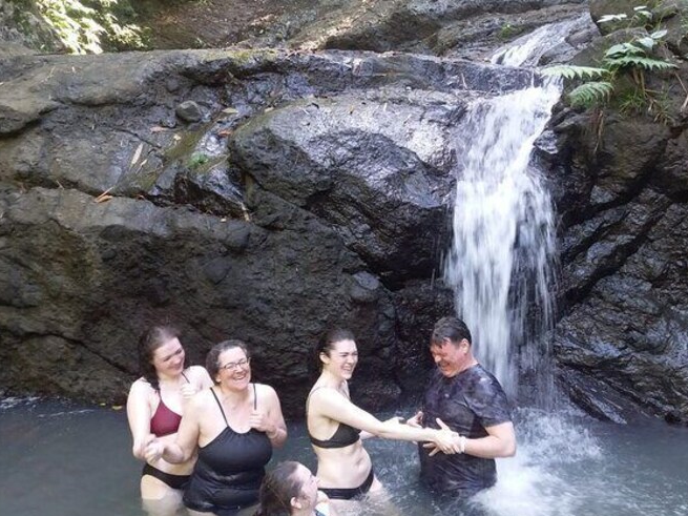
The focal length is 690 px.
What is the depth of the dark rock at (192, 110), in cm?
667.2
